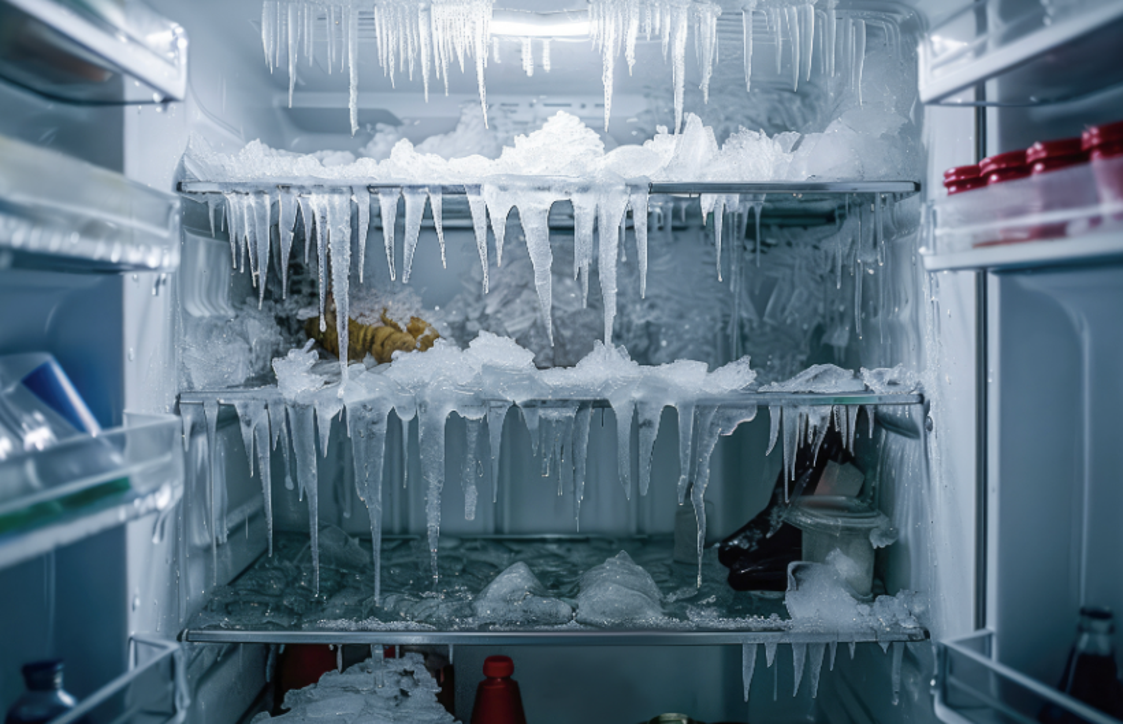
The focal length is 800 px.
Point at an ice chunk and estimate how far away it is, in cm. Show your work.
Position in the image: (818, 381)
Endpoints: (761, 388), (859, 379)
Size in the image = √((859 − 761)² + (388 − 379)²) = 98 px
True size ≈ 6.6 cm
Depth = focal length × true size ÷ size in the image = 800 × 6.6 ÷ 98 = 53.9 cm
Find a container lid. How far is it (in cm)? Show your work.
Position in the image: (835, 515)
Endpoints: (788, 512), (888, 519)
Size in the image = √((888 − 788)² + (519 − 512)²) = 100 px
True size ≈ 6.9 cm
Depth = focal length × true size ÷ size in the image = 800 × 6.9 ÷ 100 = 55.2 cm
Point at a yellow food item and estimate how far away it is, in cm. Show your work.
Position in the image: (372, 337)
Endpoints: (304, 330), (437, 338)
Size in the image = √((437 − 304)² + (338 − 330)²) = 133 px
True size ≈ 9.9 cm
Depth = focal length × true size ÷ size in the image = 800 × 9.9 ÷ 133 = 59.5 cm
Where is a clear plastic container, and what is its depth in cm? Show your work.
Position in the image: (843, 534)
Endpoints: (799, 500), (873, 557)
Size in the image = √((873 − 799)² + (557 − 500)²) = 93 px
True size ≈ 6.3 cm
Depth = focal length × true size ÷ size in the image = 800 × 6.3 ÷ 93 = 54.2 cm
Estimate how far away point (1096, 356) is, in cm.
39.3
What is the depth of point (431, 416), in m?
0.505
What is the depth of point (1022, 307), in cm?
41.6
